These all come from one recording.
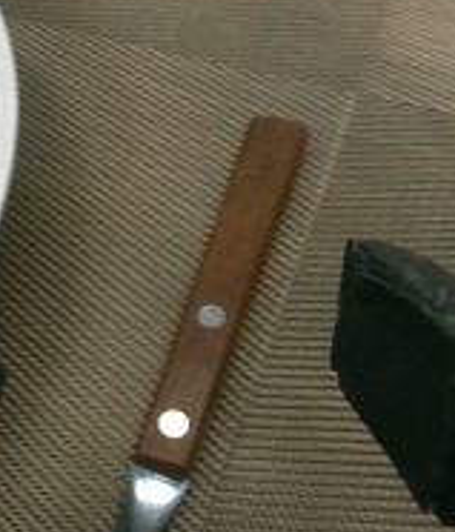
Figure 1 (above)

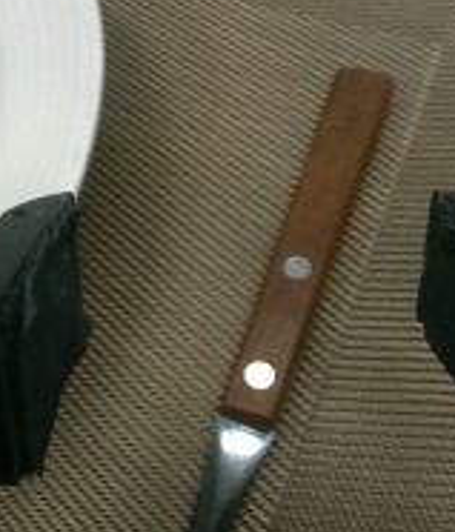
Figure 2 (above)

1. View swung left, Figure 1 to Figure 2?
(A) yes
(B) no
A
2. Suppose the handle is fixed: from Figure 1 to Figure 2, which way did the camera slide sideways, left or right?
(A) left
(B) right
A
